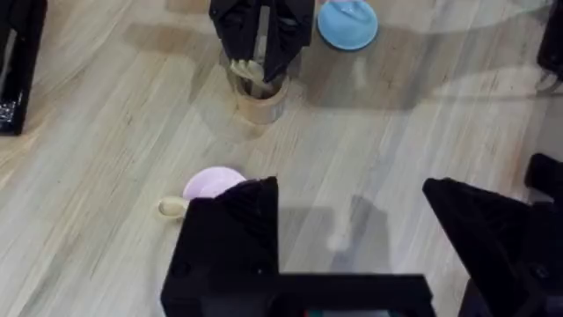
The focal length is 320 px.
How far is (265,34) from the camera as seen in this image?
304 millimetres

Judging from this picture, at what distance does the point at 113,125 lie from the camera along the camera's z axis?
0.38 metres

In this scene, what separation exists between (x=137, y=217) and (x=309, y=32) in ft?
0.87

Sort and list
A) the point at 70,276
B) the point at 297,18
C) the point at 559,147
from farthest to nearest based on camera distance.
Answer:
the point at 559,147
the point at 70,276
the point at 297,18

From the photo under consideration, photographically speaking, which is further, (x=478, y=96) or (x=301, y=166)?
(x=478, y=96)

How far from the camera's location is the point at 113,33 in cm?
40.4

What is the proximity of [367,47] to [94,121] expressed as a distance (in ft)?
1.15

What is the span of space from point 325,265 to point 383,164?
0.14m

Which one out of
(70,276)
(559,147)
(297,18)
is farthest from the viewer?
(559,147)

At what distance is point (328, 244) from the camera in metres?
0.36

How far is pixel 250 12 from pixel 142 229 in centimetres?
25.2

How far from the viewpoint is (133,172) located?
366 millimetres

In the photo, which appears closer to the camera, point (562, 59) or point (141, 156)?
point (141, 156)

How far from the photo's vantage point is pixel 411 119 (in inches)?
15.85

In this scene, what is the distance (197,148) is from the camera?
0.38m

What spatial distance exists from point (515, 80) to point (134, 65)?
495 mm

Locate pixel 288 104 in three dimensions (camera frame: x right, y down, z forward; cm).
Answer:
(1.1, -7.1, 39.7)

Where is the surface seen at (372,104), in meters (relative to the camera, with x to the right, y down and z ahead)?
(0.118, -0.072, 0.404)

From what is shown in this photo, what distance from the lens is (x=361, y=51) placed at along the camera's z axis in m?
0.42

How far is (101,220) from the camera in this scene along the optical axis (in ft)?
1.16

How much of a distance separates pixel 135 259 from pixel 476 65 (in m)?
0.48

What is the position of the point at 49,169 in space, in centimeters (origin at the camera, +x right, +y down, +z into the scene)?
(-25.9, 0.9, 36.1)
